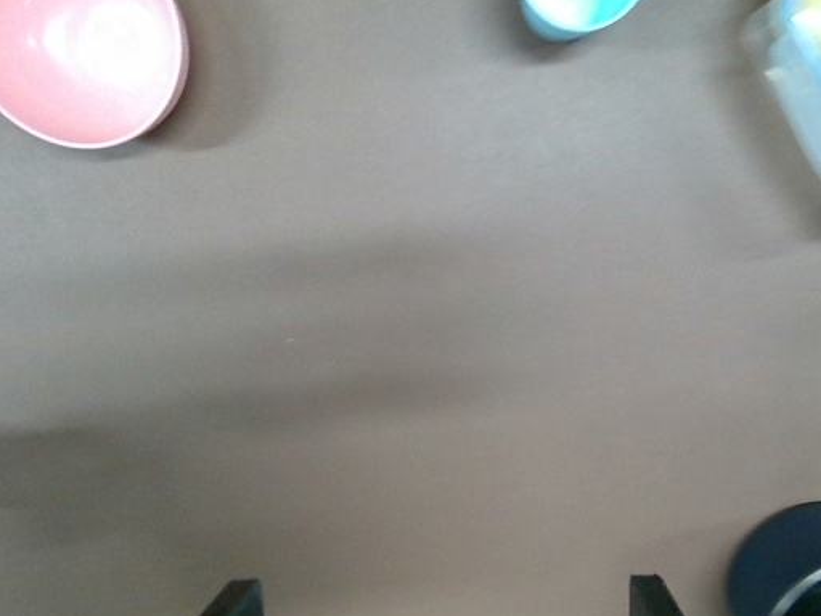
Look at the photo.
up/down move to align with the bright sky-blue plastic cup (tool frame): 27 cm up
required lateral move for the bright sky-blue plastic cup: right
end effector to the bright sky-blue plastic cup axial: 30 cm
